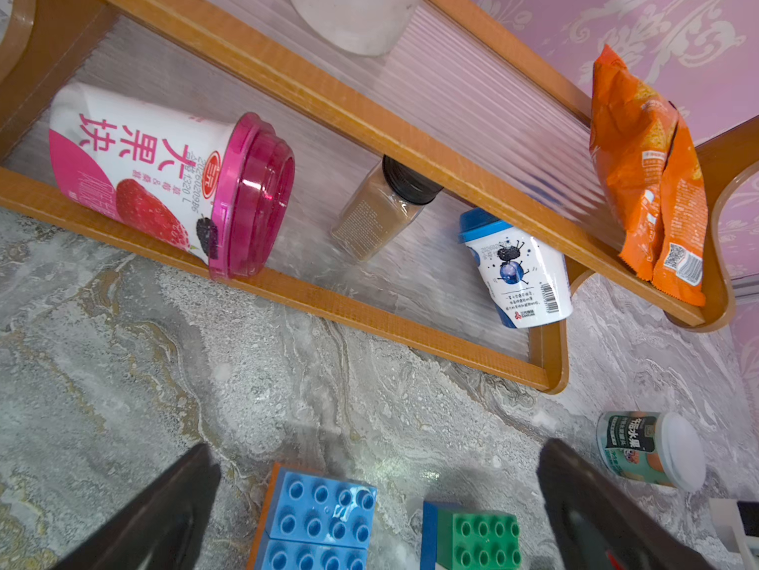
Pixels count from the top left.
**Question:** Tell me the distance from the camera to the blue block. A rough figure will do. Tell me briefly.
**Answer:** Maybe 20 centimeters.

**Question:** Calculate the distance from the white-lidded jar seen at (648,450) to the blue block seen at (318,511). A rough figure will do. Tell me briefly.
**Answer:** roughly 34 centimeters

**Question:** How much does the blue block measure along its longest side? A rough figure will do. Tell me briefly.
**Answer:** Probably 7 centimeters.

